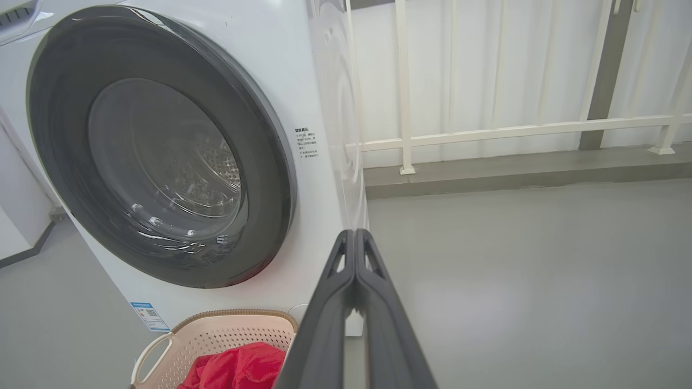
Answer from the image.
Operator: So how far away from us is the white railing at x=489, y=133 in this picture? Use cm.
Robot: Around 125.3 cm.
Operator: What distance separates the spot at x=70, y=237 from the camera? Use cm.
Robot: The depth is 149.7 cm.
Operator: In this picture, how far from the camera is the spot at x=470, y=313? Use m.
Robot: 0.660 m, roughly.
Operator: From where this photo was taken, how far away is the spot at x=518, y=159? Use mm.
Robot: Maybe 1305 mm.
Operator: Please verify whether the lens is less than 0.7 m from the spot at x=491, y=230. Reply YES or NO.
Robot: NO
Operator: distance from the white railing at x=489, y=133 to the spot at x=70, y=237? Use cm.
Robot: Roughly 237.5 cm in a straight line.
